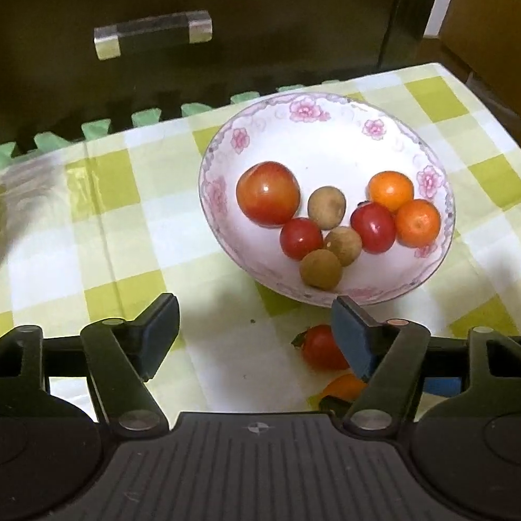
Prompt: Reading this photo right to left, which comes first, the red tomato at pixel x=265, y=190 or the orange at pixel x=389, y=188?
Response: The orange.

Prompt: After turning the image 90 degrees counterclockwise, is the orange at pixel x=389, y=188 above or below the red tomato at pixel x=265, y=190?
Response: Above.

